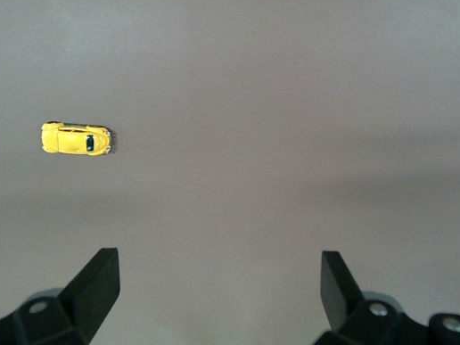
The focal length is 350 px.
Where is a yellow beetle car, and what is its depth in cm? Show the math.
Position in the image: (74, 139)
Edge pixels: (42, 136), (112, 141)
Apparent size = √((112 - 42)² + (141 - 136)²) = 70 px
Real size ≈ 10.4 cm
Distance from the camera = focal length · real size / apparent size = 350 · 10.4 / 70 = 52.0 cm
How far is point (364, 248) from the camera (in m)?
0.576
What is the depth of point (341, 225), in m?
0.570
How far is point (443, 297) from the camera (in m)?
0.588
